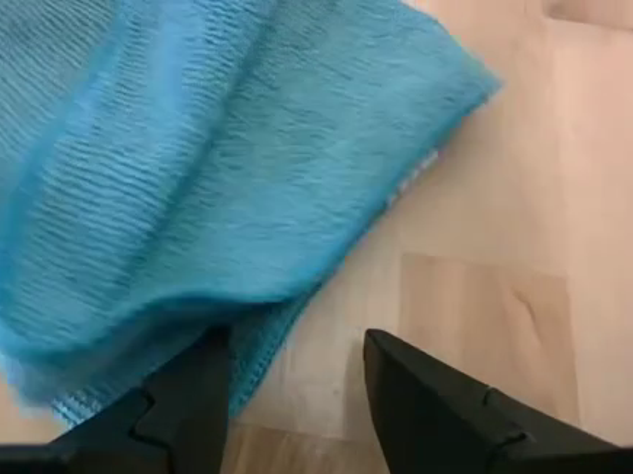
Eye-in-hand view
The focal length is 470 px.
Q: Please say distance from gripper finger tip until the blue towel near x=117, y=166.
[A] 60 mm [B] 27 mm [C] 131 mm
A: A
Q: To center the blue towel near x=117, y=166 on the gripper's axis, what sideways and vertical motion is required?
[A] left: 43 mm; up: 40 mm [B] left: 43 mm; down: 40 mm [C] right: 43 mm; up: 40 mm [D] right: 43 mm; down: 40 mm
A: A
